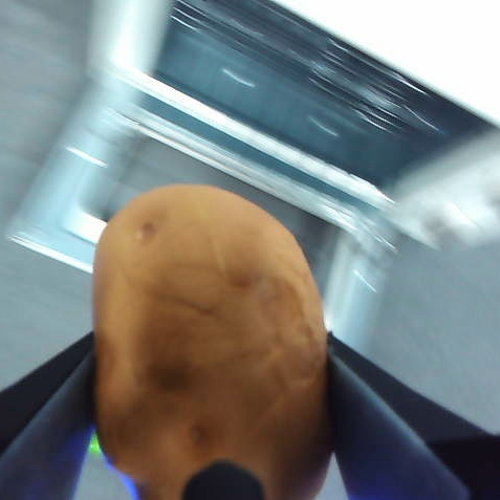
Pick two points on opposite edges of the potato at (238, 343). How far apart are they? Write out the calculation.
Physical span ≈ 5.2 cm
Edge pixels: (96, 347), (326, 342)
Apparent span = sqrt((326 - 96)^2 + (347 - 342)^2) = 230 px
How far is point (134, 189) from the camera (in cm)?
42.1
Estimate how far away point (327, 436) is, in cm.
10.6
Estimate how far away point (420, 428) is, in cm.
8.3
